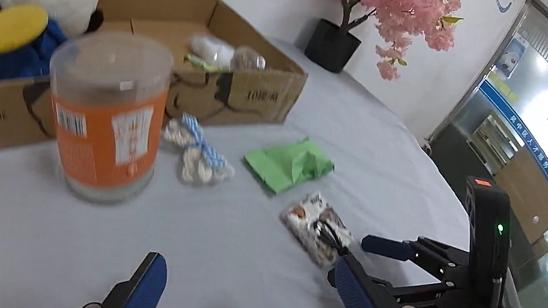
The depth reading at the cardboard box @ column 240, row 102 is 27.5 centimetres.
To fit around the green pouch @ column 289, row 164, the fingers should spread 4.5 centimetres.
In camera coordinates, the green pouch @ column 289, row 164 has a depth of 25.7 centimetres.
